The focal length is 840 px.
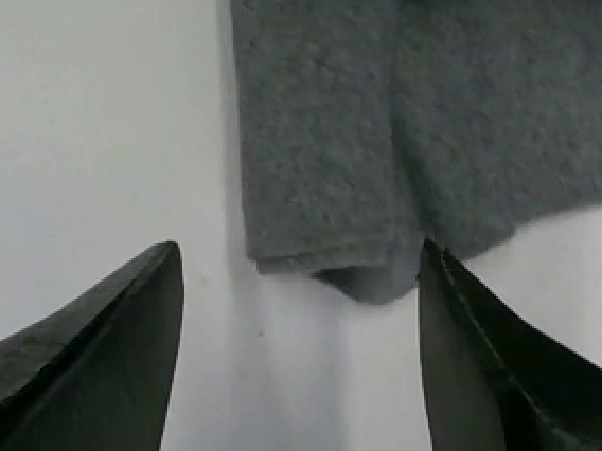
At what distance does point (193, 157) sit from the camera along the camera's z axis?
197mm

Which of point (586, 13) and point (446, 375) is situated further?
point (586, 13)

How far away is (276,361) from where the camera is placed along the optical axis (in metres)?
0.212

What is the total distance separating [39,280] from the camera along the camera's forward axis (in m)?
0.199

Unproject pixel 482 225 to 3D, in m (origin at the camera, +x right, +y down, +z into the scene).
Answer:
(0.045, 0.000, 0.205)

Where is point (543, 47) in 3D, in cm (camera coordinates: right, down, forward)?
(5.9, -4.3, 19.8)

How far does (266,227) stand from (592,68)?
3.55 inches

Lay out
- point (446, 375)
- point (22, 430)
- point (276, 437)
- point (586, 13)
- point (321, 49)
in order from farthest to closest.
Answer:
point (276, 437)
point (586, 13)
point (321, 49)
point (446, 375)
point (22, 430)

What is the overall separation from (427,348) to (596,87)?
9.7cm

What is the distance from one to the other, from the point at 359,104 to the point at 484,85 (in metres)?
0.038

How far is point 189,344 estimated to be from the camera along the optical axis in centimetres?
20.8

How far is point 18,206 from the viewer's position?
0.194m

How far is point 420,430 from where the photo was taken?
8.78 inches

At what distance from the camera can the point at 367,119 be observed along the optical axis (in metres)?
0.178

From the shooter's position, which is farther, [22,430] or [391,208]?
[391,208]

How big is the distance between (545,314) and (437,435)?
106 millimetres

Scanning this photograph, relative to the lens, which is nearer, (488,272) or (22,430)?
(22,430)

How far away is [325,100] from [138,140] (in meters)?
0.047

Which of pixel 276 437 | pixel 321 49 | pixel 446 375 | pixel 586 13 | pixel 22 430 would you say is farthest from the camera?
pixel 276 437

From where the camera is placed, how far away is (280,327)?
210 mm

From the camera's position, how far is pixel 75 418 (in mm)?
92

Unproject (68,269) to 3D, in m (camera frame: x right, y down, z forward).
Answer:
(-0.054, 0.010, 0.199)

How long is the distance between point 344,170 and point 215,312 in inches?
2.10
